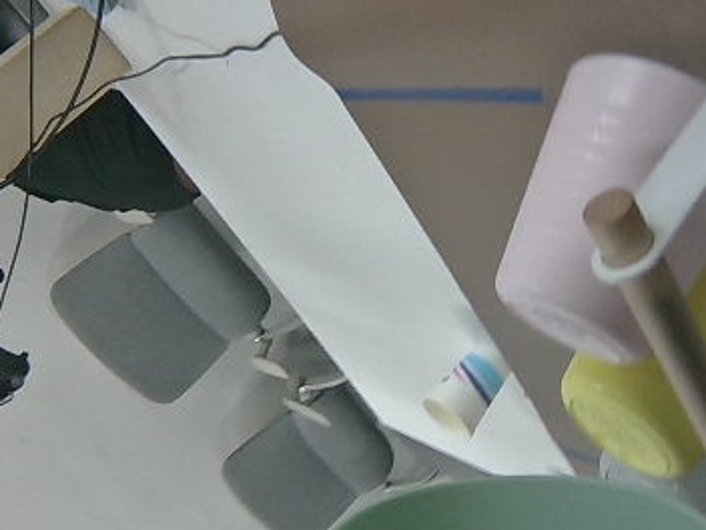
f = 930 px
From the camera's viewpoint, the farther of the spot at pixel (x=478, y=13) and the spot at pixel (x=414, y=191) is the spot at pixel (x=414, y=191).
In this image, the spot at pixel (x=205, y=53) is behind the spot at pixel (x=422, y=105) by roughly 33cm.
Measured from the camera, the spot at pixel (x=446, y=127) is 55cm away.
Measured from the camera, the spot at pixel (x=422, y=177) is 62cm away.
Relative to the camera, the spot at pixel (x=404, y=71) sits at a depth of 54cm.
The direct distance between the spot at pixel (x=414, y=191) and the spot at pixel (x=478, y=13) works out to 20cm.
